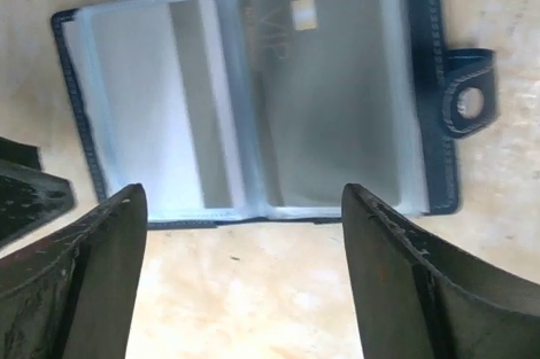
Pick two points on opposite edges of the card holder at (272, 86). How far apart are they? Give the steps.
Physical size ~ 17.1 cm
Edge pixels: (82, 145), (493, 63)
Apparent size = sqrt((493 - 82)**2 + (145 - 63)**2) = 419 px
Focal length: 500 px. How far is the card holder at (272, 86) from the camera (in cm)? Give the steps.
Depth = focal length * physical size / apparent size = 500 * 17.1 / 419 = 20.4 cm
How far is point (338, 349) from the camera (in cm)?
22.6
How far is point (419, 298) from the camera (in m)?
0.08
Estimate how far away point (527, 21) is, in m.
0.17
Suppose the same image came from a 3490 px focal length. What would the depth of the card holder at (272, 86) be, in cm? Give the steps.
Depth = focal length * physical size / apparent size = 3490 * 17.1 / 419 = 142.4 cm
